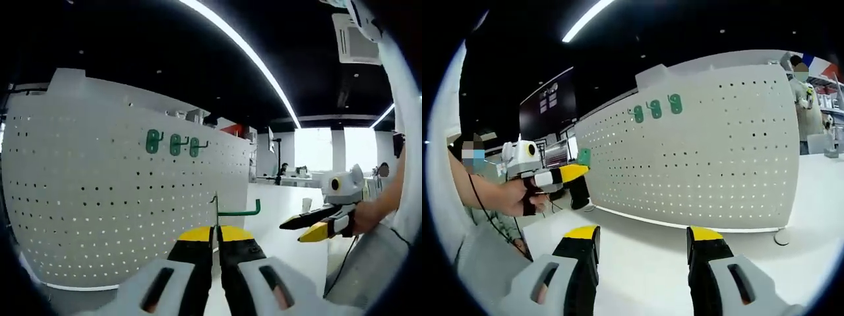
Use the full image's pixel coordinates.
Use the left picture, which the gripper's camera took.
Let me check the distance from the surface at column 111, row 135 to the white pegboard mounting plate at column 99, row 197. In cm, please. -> 10.4
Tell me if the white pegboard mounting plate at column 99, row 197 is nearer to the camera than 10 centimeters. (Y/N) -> N
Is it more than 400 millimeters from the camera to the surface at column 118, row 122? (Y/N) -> N
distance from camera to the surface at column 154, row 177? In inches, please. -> 9.6
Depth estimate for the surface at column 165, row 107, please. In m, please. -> 2.795
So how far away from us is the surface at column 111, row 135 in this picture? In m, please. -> 0.180
